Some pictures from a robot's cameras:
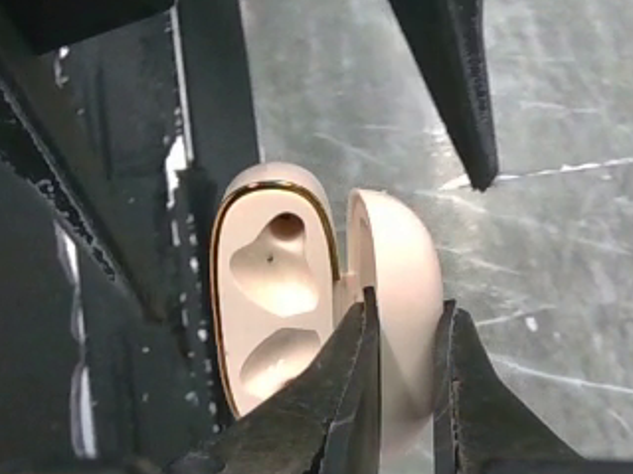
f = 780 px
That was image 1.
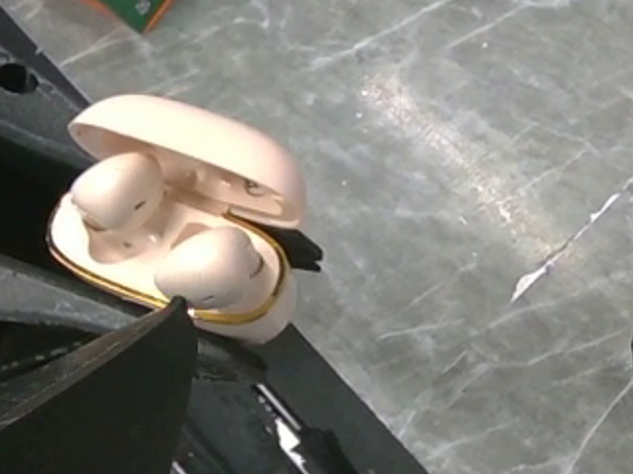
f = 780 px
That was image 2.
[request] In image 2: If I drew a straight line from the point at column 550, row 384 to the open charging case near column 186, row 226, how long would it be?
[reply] Looks like 306 mm.
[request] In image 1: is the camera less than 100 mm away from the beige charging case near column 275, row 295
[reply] nope
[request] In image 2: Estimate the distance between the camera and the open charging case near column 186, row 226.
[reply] I'd estimate 173 mm.
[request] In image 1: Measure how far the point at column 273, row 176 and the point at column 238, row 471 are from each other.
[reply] It's about 80 mm.
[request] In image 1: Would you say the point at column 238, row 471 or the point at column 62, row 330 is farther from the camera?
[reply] The point at column 62, row 330 sits farther back.
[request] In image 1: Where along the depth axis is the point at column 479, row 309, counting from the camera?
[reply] It's about 421 mm away.
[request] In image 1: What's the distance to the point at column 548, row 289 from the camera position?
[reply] That's 422 mm.
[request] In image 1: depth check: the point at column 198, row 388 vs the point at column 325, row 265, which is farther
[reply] The point at column 198, row 388 is further away.
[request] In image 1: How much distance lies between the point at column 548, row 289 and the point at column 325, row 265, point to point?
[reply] Straight line: 303 mm.
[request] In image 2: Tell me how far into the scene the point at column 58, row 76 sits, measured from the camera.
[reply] Depth: 560 mm.
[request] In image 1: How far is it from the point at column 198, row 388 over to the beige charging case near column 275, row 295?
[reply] Roughly 284 mm in a straight line.
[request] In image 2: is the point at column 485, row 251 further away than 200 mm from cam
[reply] yep
